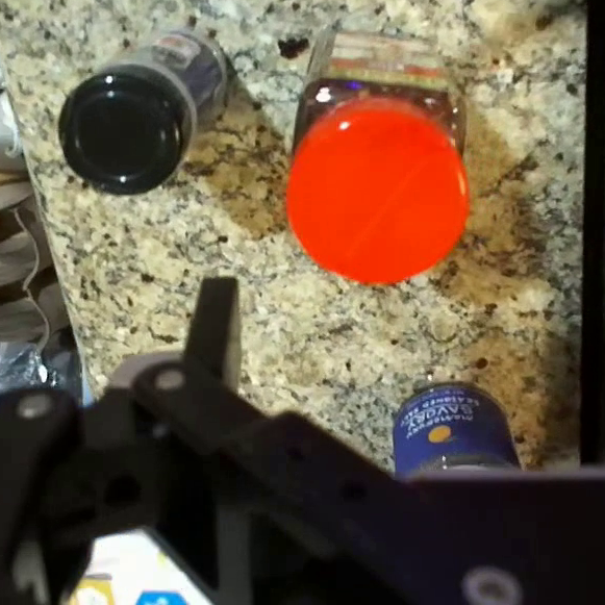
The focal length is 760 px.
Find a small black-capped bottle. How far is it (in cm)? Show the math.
Pixel: (139, 108)
Endpoints: (104, 67), (187, 149)
Size in the image = √((187 − 104)² + (149 − 67)²) = 117 px
Real size ≈ 3.9 cm
Distance from the camera = focal length × real size / size in the image = 760 × 3.9 / 117 = 25.3 cm
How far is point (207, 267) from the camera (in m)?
0.407
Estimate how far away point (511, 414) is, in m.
0.433
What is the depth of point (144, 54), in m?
0.292
